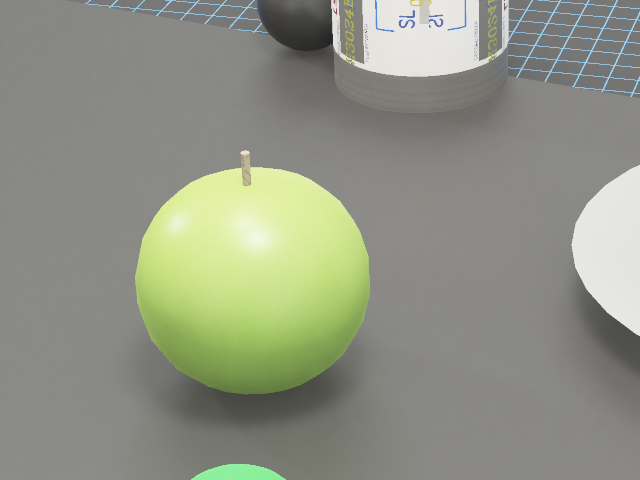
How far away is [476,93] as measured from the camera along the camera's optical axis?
0.789 metres

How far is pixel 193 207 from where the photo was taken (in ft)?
1.971

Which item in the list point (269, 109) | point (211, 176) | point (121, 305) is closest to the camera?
point (211, 176)

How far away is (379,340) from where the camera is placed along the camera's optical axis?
64.8 centimetres

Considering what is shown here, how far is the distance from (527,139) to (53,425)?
232 mm

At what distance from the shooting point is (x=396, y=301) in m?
0.668

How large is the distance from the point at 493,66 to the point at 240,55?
108 millimetres

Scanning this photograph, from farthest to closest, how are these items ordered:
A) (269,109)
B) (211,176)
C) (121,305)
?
(269,109), (121,305), (211,176)

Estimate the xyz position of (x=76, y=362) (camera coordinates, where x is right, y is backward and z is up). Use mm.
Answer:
(-74, -644, -37)

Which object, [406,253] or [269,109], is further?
[269,109]

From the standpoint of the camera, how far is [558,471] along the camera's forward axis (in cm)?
58.5

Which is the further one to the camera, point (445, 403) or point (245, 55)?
point (245, 55)

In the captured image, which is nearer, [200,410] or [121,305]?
[200,410]

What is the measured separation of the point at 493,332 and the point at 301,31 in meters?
0.211

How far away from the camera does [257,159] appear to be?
0.758m

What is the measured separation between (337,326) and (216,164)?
0.556 ft

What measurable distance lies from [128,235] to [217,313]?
0.430ft

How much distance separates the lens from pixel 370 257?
0.693 metres

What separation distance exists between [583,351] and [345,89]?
0.653 ft

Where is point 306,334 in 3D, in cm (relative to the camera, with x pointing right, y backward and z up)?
(-0.4, -59.4, -2.7)

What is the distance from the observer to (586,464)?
58.7cm

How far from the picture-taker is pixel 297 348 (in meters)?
0.595

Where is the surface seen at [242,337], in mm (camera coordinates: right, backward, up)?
(-22, -590, -27)
